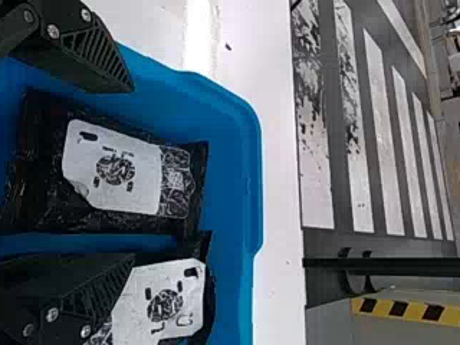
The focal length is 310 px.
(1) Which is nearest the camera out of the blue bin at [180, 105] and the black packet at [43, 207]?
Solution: the black packet
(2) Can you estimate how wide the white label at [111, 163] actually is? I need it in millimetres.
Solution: about 65 millimetres
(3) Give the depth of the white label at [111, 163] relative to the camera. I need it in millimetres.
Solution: about 205 millimetres
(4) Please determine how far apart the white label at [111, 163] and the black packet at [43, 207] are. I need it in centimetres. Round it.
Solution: about 5 centimetres
